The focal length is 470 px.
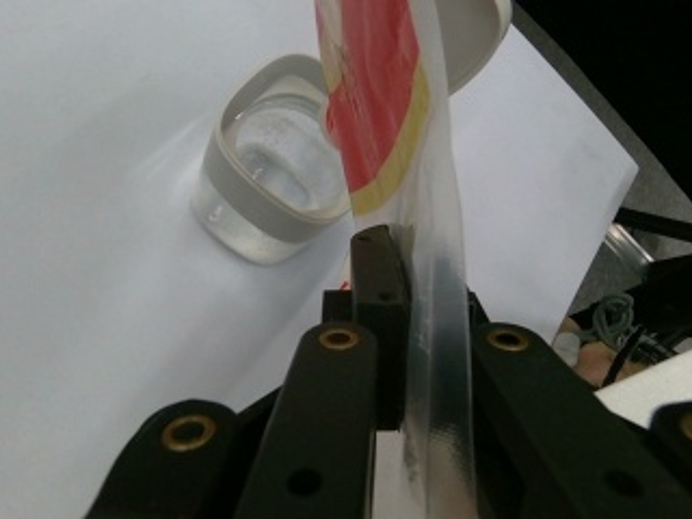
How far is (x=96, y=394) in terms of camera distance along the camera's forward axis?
9.84 inches

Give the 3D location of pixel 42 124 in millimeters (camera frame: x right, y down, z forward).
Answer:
(-173, -77, 266)

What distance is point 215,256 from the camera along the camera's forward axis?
0.950ft

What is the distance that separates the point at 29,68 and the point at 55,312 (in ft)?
0.469

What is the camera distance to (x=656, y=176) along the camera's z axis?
1.487 m

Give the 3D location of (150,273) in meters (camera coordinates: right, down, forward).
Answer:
(-0.114, 0.008, 0.273)

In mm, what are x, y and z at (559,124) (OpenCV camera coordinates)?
(199, -126, 435)

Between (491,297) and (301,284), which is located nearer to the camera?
(301,284)

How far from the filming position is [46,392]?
241 mm

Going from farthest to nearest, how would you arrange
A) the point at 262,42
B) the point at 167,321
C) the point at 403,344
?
the point at 262,42 > the point at 167,321 > the point at 403,344

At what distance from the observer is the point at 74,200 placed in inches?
10.42

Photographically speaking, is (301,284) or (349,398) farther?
(301,284)

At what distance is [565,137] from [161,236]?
365 mm

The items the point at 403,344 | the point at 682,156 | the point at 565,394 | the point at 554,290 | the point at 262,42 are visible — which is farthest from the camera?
the point at 682,156

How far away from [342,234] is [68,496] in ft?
0.706

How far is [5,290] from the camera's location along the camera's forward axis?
244 mm

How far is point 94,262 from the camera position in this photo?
263 millimetres

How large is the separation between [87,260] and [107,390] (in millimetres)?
72

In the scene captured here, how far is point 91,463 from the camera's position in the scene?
243 mm

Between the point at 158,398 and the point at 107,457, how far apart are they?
0.037 metres

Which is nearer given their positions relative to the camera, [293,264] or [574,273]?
[293,264]

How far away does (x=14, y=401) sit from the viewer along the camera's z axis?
235 mm

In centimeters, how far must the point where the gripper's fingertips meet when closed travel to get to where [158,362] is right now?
20.0

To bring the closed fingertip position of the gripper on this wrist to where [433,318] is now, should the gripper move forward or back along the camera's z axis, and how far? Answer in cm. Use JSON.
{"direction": "back", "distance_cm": 3.5}

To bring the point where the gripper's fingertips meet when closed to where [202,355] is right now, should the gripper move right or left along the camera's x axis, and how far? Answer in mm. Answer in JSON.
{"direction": "left", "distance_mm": 94}

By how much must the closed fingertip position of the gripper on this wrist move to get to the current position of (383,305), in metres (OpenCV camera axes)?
(-0.003, 0.006, -0.027)
